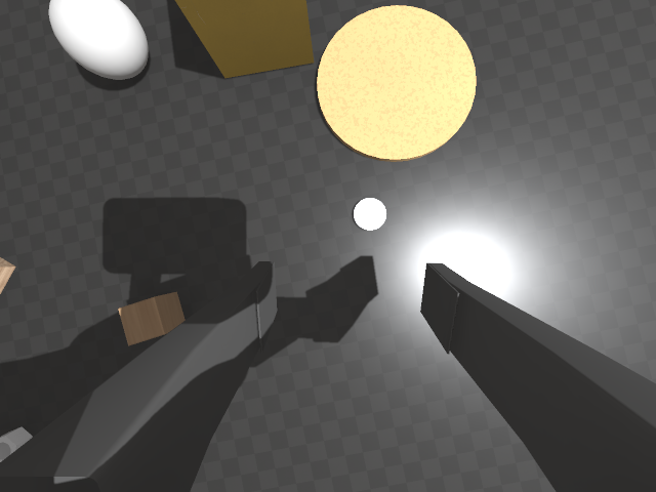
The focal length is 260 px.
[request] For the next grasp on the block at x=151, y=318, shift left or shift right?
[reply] Left
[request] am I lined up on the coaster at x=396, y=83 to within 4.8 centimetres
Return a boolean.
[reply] False
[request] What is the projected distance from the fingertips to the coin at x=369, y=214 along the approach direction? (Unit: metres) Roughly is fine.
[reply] 0.05 metres
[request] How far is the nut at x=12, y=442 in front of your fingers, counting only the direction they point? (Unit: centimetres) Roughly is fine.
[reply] 1 centimetre
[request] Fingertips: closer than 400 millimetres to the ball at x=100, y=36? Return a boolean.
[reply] True
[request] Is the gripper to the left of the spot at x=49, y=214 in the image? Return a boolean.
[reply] False
